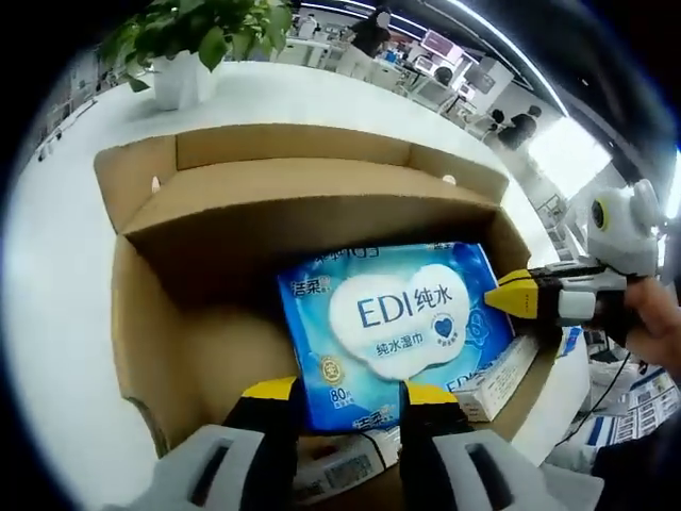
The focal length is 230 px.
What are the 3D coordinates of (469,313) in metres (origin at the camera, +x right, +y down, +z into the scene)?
(0.092, 0.028, 0.155)

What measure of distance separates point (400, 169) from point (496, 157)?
973 millimetres

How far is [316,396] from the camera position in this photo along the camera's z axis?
0.112m

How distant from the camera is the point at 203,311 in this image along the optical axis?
0.125 metres

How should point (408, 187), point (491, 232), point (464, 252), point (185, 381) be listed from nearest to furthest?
1. point (185, 381)
2. point (408, 187)
3. point (464, 252)
4. point (491, 232)

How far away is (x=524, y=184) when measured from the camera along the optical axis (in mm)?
3018

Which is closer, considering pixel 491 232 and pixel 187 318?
pixel 187 318

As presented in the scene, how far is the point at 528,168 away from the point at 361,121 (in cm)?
438.1

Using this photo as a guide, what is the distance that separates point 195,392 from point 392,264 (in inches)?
5.98

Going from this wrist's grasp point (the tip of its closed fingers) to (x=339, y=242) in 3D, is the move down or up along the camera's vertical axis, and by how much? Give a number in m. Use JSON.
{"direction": "up", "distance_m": 0.072}

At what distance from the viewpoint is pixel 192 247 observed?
0.084 metres

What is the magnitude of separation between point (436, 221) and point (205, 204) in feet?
0.519

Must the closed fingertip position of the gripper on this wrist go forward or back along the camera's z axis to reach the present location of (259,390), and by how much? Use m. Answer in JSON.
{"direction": "back", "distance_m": 0.038}

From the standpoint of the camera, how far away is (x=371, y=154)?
0.818ft

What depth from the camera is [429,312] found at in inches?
5.81

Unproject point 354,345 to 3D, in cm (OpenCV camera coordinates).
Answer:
(0.2, 4.0, 12.9)

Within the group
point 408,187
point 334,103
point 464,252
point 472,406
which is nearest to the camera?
point 472,406

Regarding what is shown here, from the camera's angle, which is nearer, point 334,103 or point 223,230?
point 223,230

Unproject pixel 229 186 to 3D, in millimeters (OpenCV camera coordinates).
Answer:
(-65, -48, 100)

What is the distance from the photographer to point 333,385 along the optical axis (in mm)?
118

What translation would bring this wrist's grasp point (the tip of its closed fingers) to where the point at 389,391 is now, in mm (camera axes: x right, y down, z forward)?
(27, 20, 1)

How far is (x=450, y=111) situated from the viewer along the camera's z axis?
2337 millimetres

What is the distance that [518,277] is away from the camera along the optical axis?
14.7cm

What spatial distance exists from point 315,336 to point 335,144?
207mm

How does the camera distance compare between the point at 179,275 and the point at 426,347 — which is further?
the point at 426,347

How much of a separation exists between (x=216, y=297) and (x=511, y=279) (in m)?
0.223

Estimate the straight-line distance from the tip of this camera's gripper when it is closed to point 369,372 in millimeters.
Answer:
16
